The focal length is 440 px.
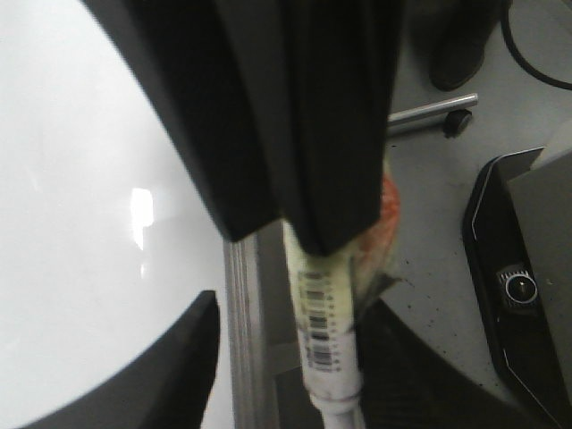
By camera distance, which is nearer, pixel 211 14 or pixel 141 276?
pixel 211 14

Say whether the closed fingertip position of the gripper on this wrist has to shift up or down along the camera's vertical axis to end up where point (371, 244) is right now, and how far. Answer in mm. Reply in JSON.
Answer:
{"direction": "up", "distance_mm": 22}

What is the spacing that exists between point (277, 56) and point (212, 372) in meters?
0.075

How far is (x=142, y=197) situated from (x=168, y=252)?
0.032m

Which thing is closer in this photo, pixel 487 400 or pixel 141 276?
pixel 487 400

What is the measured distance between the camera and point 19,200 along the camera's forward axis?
20.7cm

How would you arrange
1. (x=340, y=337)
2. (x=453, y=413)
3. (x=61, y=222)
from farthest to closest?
1. (x=61, y=222)
2. (x=340, y=337)
3. (x=453, y=413)

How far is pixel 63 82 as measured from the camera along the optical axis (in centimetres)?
23.2

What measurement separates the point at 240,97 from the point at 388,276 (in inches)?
2.41

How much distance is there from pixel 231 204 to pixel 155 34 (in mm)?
33

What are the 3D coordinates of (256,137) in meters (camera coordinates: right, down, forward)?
(-0.006, -0.011, 0.080)

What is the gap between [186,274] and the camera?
0.230 m

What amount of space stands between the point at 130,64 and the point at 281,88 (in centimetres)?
3.5

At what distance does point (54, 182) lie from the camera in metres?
0.216

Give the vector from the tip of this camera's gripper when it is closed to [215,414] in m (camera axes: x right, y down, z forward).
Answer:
(-0.034, 0.073, 0.100)

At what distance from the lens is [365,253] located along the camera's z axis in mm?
97

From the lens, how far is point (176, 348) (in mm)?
82

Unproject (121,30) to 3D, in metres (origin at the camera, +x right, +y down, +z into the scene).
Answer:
(-0.028, -0.028, 0.076)

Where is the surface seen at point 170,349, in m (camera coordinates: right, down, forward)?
(-0.021, 0.028, 0.082)

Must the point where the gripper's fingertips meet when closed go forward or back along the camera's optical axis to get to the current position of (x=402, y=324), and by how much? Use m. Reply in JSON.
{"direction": "back", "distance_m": 0.020}

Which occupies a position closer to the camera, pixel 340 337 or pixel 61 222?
pixel 340 337

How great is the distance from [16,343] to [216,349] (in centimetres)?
13.3

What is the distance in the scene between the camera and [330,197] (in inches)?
2.89

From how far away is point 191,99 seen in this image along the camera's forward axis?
0.249 feet

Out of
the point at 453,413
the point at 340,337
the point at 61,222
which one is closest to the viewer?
the point at 453,413

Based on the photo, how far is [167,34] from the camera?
70mm

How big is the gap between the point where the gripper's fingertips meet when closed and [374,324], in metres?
0.029
